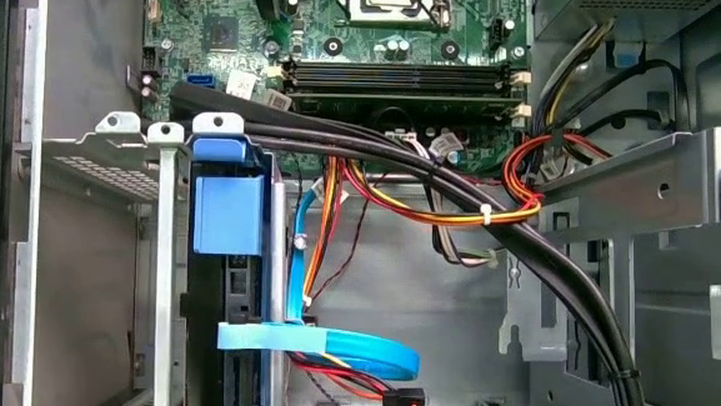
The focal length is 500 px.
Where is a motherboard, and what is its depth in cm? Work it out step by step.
Location: (402, 41)
Edge pixels: (144, 61), (526, 61)
Apparent span = 526 - 144 = 382 px
Physical span ~ 24.3 cm
Depth = focal length * physical span / apparent span = 500 * 24.3 / 382 = 31.8 cm
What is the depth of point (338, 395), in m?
0.314
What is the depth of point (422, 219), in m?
0.236
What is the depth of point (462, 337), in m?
0.324
